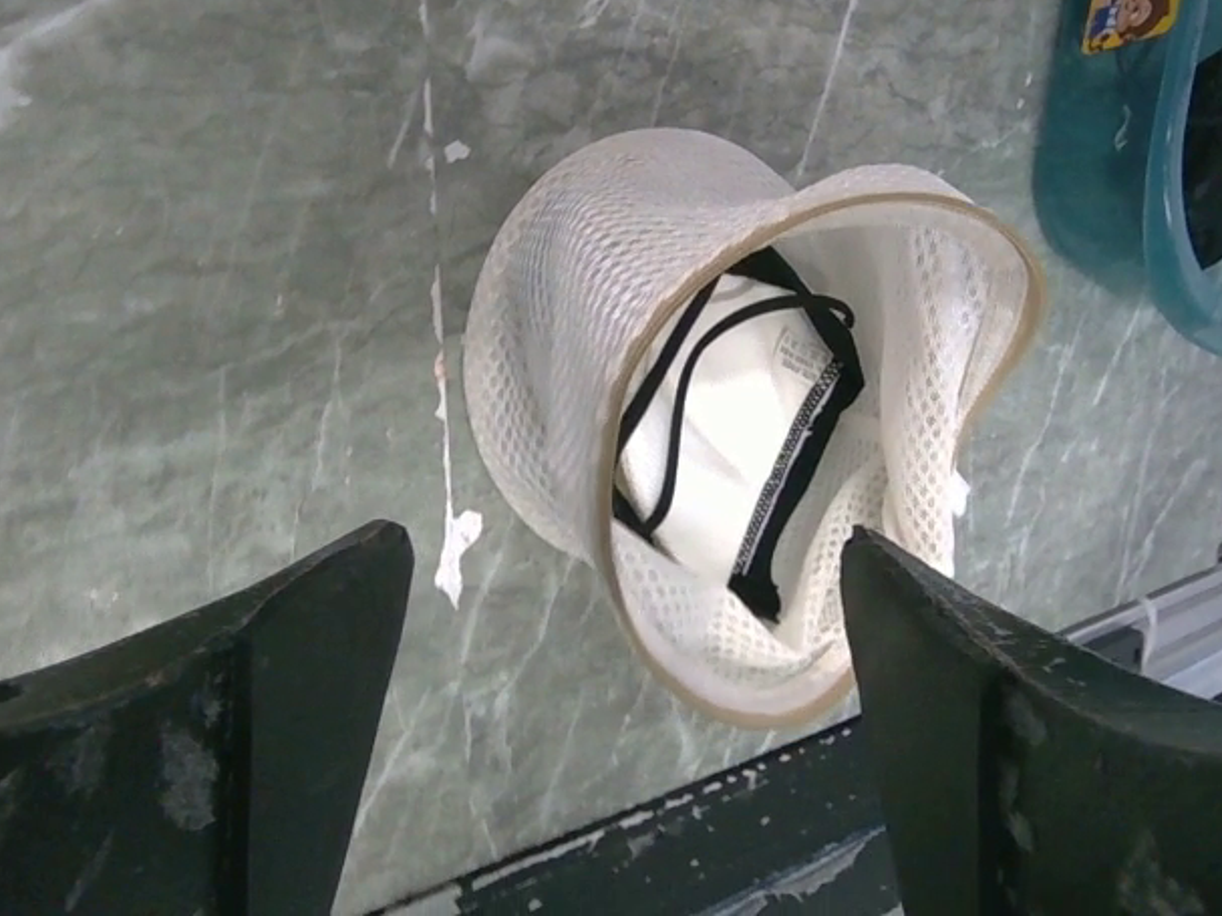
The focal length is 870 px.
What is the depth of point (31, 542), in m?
0.228
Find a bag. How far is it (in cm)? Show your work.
Pixel: (562, 333)
Edges: (639, 650), (794, 191)
Apparent size = sqrt((794 - 639)**2 + (650 - 191)**2) = 484 px
True size ~ 10.5 cm
Depth = focal length * true size / apparent size = 870 * 10.5 / 484 = 18.9 cm
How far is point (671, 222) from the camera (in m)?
0.200
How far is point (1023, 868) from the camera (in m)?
0.076
